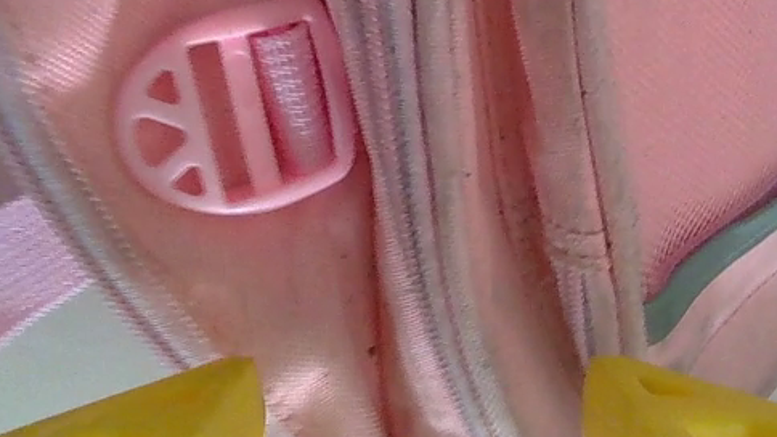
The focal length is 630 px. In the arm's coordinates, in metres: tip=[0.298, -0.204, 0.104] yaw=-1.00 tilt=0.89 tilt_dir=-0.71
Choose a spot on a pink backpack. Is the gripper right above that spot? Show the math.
Pink backpack: at (419, 90)
Spot straight below the gripper: (392, 371)
Offset right in the picture ≈ 0.011 m
Offset up in the picture ≈ 0.043 m
Picture right, in the arm's axes = (cos(yaw), sin(yaw)) = (cos(-1.00), sin(-1.00)) = (0.540, -0.841)
Picture up, in the arm's axes = (-sin(yaw), cos(yaw)) = (0.841, 0.540)
Move = offset right × picture right + offset up × picture up = 0.011 × (0.540, -0.841) + 0.043 × (0.841, 0.540) = (0.042, 0.014) m
Target = tip + move = (0.298, -0.204) + (0.042, 0.014) = (0.340, -0.190) m
Length of the move = √(0.042² + 0.014²) = 0.044 m
Lined up (within 0.02 m)? 0.044 ≥ 0.02, so no
